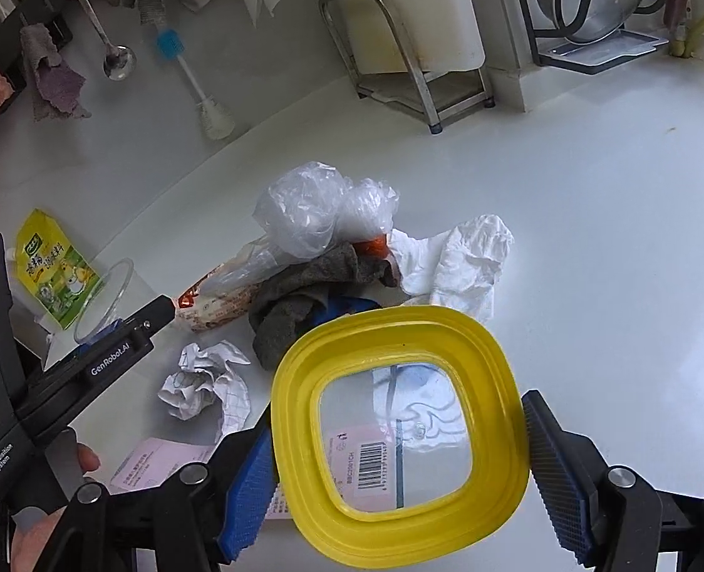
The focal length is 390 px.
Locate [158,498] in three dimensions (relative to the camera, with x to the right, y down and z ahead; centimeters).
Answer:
(-4.3, 4.3, 6.5)

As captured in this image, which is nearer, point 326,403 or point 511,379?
point 511,379

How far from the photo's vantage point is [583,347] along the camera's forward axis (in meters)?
0.168

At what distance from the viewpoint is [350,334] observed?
0.368 ft

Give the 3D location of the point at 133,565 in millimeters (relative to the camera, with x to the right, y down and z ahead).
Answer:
(-52, 60, 59)

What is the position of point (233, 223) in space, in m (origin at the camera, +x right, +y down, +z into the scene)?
(-0.135, -0.071, 0.418)

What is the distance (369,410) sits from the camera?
0.661 feet

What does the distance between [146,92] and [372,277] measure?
1.446ft

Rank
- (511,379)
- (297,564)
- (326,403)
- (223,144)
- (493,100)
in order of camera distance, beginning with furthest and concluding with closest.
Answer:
(223,144) > (493,100) > (326,403) > (297,564) > (511,379)

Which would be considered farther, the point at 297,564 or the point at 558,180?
the point at 558,180

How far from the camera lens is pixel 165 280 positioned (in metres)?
0.413

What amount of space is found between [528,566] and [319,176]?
21.6 centimetres

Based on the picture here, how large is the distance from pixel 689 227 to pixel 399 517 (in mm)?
243

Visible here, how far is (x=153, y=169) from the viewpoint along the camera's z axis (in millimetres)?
489

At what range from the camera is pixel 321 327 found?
11.2cm

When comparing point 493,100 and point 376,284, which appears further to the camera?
point 493,100

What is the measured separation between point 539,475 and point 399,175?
11.49 inches

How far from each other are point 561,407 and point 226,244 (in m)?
0.347

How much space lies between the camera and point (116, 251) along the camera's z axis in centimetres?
52.2

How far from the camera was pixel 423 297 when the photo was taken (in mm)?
224

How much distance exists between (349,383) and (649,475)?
167 mm

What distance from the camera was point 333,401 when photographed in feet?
0.705

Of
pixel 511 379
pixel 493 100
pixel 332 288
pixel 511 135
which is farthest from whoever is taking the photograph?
pixel 493 100
